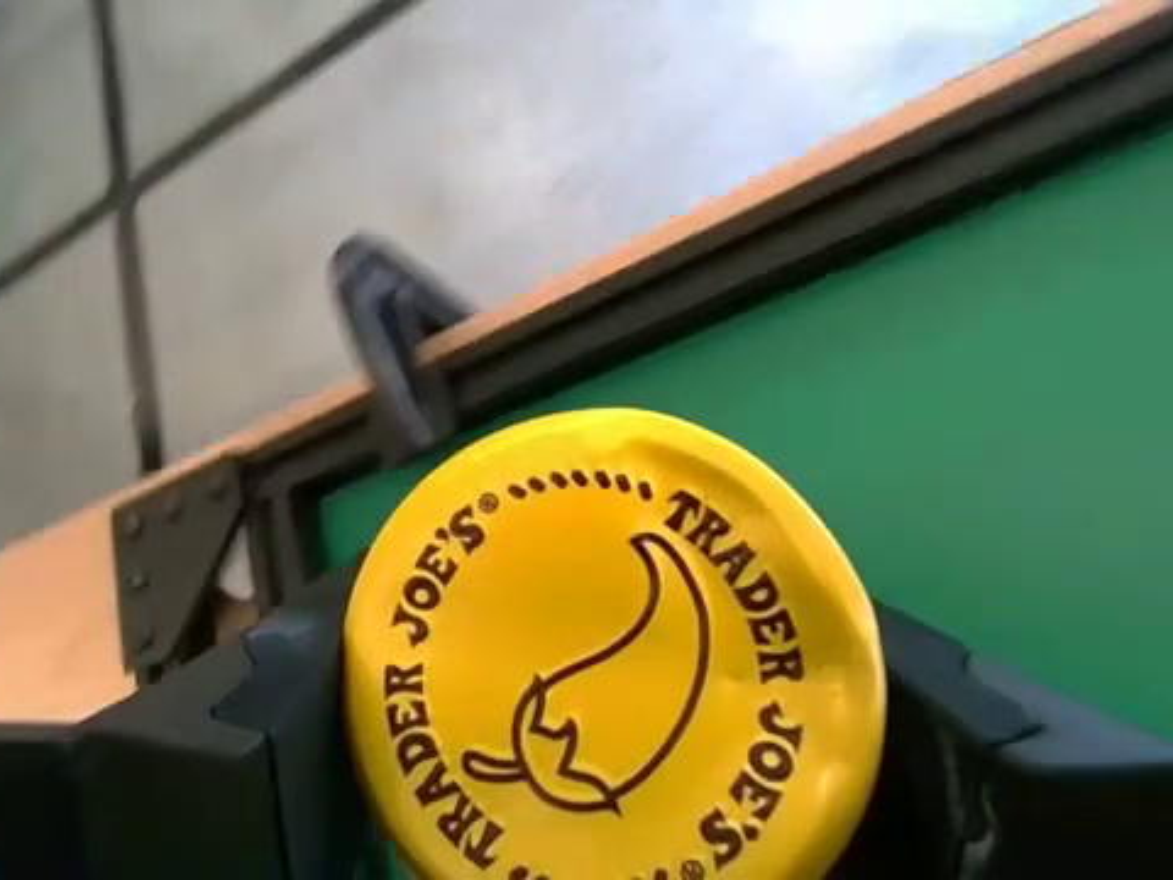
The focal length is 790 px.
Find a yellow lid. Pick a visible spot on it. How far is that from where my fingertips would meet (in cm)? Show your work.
Where the fingertips would meet: pixel (554, 586), depth: about 11.0 cm
Yellow lid: pixel (617, 683), depth: about 7.2 cm
Ahead = object depth - fingertip depth = 7.2 - 11.0 = -3.8 cm
Right of the fingertips: about 0.2 cm
Down from the fingertips: about 0.2 cm
Straight-line distance = sqrt(ahead^2 + right^2 + down^2) = sqrt((-3.8)^2 + 0.2^2 + 0.2^2) = 3.8 cm
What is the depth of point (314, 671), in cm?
7.0
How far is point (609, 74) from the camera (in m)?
1.181
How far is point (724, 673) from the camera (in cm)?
7.0
